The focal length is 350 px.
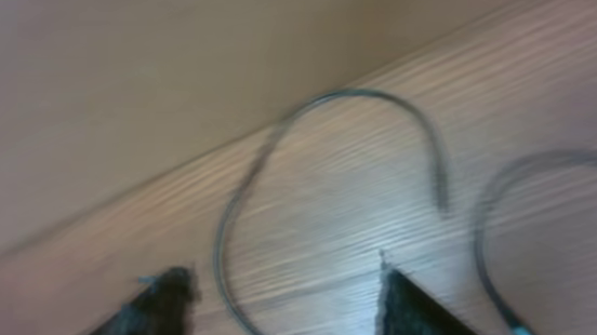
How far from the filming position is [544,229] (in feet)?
0.850

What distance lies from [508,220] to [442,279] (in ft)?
0.219

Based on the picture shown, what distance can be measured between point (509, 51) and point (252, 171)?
26.1 centimetres

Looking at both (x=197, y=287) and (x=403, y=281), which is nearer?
(x=403, y=281)

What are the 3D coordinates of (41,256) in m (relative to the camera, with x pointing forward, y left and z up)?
(0.460, 0.342, -0.119)

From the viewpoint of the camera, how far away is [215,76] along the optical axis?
28.4 cm

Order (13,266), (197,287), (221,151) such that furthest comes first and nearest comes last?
(13,266) → (221,151) → (197,287)

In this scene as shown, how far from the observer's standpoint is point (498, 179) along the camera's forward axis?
279 mm

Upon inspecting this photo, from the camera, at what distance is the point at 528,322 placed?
9.80 inches

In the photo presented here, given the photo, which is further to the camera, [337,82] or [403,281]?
[337,82]

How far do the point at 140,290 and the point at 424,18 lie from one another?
392mm

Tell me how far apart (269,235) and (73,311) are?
0.273 metres

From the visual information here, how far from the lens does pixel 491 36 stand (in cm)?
30.9

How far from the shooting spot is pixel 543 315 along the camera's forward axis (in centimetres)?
24.7

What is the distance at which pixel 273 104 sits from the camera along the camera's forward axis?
1.125 feet

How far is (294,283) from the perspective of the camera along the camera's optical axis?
1.049ft

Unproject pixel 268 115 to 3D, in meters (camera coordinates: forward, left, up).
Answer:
(0.359, 0.031, 0.054)

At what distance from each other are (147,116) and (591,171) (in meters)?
0.354

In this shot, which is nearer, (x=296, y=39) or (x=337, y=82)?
(x=296, y=39)

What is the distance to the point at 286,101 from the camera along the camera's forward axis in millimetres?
345

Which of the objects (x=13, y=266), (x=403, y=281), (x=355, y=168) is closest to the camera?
(x=403, y=281)

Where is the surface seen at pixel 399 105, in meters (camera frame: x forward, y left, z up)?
(0.325, -0.093, 0.058)

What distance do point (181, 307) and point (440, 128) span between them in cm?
27.7
